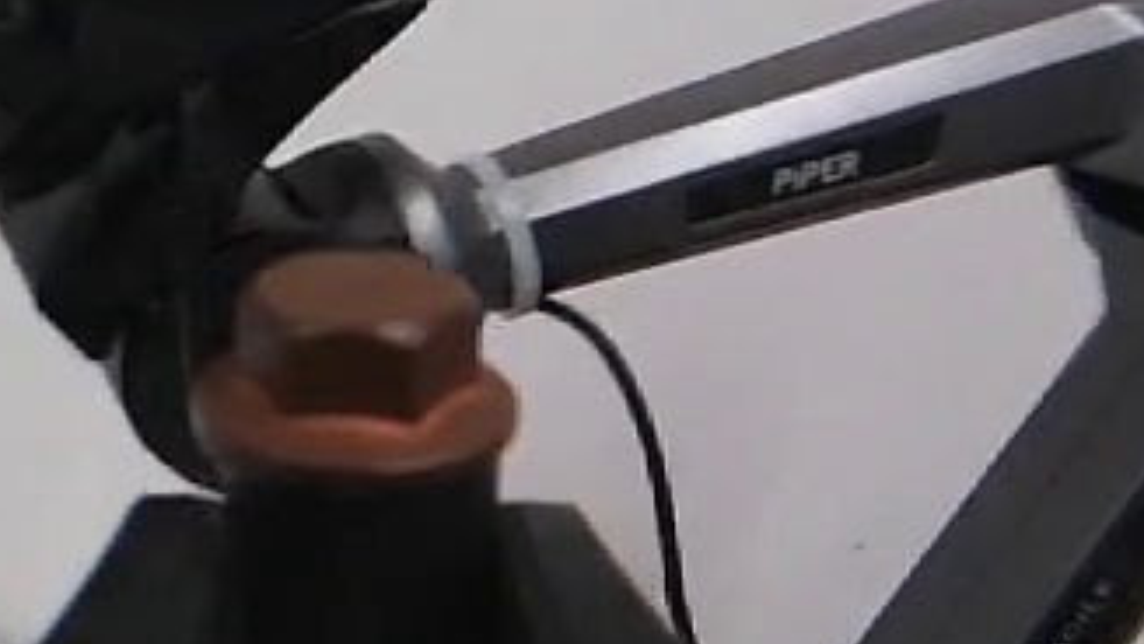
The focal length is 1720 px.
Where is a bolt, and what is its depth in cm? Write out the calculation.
Pixel: (351, 334)
Edge pixels: (235, 326), (476, 342)
Apparent size = sqrt((476 - 235)^2 + (342 - 326)^2) = 242 px
Actual size: about 1.5 cm
Depth = focal length * actual size / apparent size = 1720 * 1.5 / 242 = 10.7 cm
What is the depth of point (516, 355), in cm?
69.8
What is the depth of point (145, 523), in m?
0.109
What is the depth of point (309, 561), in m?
0.104
